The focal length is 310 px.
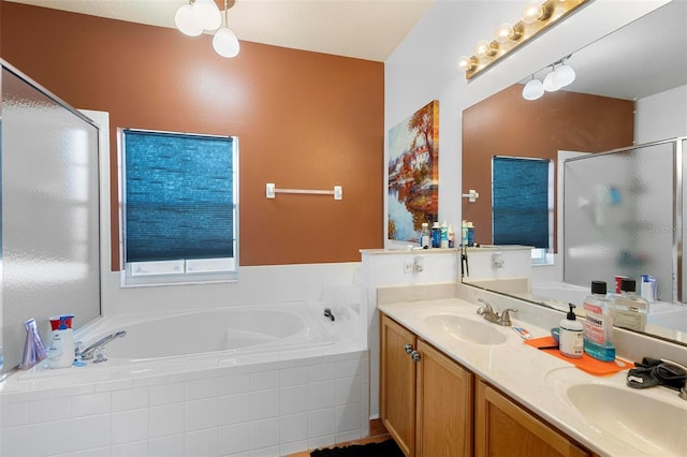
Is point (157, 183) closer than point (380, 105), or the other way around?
point (157, 183)

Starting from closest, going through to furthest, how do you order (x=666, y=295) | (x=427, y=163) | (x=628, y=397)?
(x=628, y=397)
(x=666, y=295)
(x=427, y=163)

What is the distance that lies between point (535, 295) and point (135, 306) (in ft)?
9.04

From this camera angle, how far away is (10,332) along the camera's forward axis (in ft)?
5.22

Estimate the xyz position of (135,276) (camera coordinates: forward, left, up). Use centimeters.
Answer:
(255, 168, -39)

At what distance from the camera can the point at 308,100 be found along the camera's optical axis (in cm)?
286

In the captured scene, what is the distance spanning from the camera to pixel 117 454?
1.48 metres

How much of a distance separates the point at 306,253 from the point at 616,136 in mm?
2265

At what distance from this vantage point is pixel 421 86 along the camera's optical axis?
2357 millimetres

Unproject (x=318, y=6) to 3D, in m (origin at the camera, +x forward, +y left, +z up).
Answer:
(2.27, 0.18, 1.60)

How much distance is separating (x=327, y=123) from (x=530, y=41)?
1759 millimetres

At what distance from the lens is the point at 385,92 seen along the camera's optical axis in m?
3.01

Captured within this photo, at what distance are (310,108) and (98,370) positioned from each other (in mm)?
2405

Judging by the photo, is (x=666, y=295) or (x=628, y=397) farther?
(x=666, y=295)

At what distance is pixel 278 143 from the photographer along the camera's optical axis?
2.79 meters

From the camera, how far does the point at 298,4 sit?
7.37ft

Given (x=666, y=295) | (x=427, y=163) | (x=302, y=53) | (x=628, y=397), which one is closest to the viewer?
(x=628, y=397)

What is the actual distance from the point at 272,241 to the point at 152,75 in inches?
64.4

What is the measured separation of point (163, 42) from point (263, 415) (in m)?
2.83

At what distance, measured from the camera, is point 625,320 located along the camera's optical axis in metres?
1.07

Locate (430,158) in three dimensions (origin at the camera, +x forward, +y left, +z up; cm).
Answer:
(219, -61, 49)

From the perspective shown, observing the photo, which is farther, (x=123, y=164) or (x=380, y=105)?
(x=380, y=105)

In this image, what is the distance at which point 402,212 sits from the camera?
2.63m
